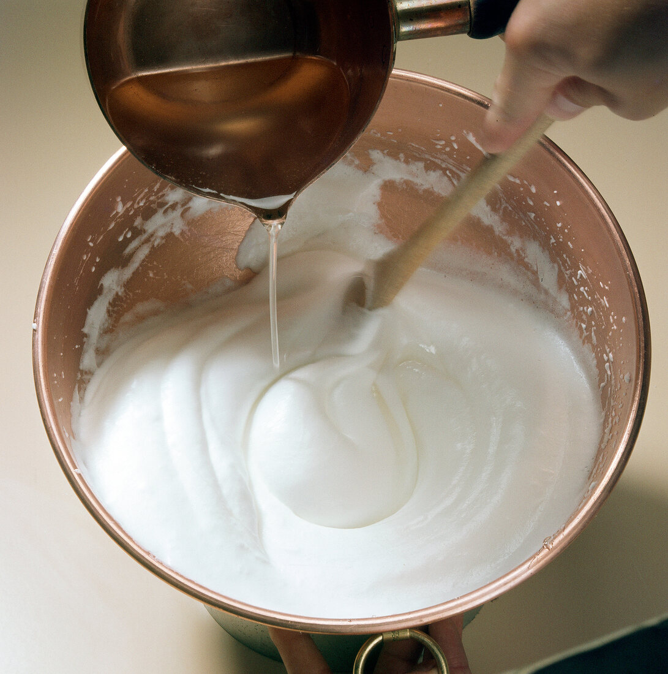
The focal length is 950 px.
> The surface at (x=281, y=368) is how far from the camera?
About 45.6cm
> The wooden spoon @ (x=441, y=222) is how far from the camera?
About 39.9cm
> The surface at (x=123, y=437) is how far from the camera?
About 40.2cm
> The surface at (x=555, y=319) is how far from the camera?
About 43.8cm
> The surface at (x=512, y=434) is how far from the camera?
About 42.2cm
